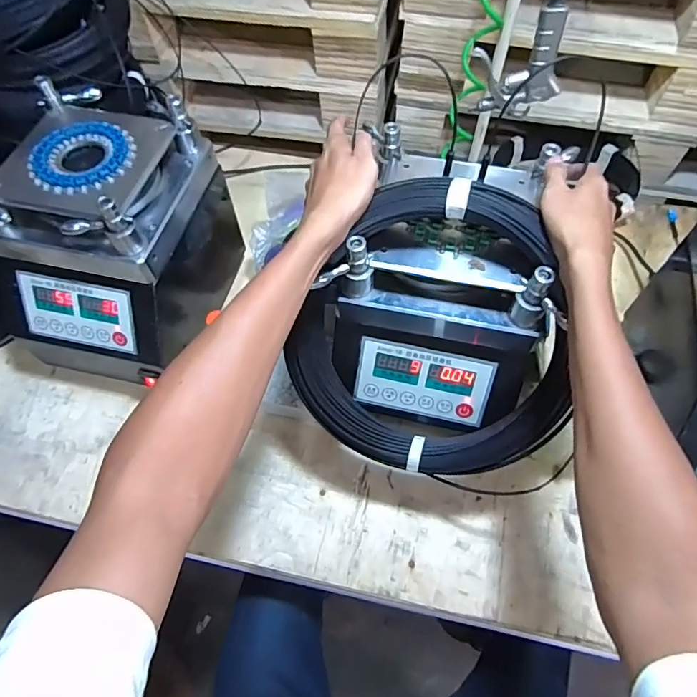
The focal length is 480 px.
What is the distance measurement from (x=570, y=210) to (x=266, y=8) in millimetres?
757

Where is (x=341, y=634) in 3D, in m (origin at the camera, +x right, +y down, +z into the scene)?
(-0.017, 0.710, 1.168)

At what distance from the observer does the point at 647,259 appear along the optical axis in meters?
0.812

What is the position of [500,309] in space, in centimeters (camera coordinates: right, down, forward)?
(16.0, -4.1, 50.2)

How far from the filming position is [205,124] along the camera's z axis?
1034 mm

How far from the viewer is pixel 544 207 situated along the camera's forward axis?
1.418 feet

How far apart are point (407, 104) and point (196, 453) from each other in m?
0.840

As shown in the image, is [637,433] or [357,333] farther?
[357,333]

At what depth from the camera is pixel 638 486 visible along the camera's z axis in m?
0.302

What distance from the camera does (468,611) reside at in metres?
0.561

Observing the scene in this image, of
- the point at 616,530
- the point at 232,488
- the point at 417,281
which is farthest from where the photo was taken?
the point at 232,488

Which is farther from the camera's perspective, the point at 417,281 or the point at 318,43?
the point at 318,43

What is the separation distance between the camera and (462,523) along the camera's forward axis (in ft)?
2.004

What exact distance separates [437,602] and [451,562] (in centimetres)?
4.9

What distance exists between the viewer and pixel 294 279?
392 mm

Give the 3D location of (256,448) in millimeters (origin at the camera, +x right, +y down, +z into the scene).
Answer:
(-129, 140, 670)

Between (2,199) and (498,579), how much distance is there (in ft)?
2.399

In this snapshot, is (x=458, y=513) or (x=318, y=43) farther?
(x=318, y=43)

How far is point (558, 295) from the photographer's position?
43.3 centimetres

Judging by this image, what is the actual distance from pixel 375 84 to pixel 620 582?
95.2cm

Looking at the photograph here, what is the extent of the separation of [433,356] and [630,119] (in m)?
0.678

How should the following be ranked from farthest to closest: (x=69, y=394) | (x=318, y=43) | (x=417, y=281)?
(x=318, y=43) > (x=69, y=394) > (x=417, y=281)

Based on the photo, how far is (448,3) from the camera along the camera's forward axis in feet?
2.560
